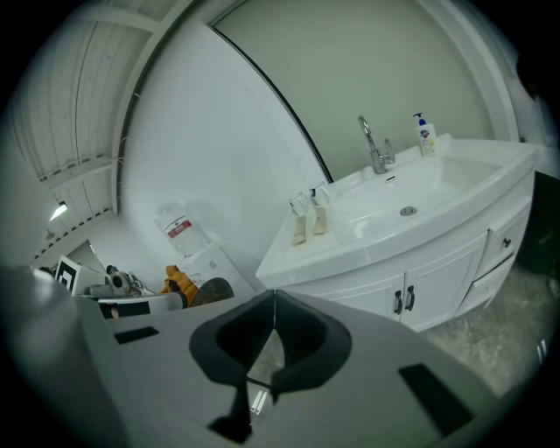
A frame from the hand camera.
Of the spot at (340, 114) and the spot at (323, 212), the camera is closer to the spot at (323, 212).
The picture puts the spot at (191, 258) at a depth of 0.915 metres.
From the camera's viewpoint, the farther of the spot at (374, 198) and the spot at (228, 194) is the spot at (228, 194).
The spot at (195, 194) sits 0.953 metres from the camera.
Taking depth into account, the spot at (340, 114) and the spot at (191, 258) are 1.395 metres apart.
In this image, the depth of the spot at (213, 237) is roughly 1.113 metres.
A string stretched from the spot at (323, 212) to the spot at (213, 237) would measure 0.991 metres.
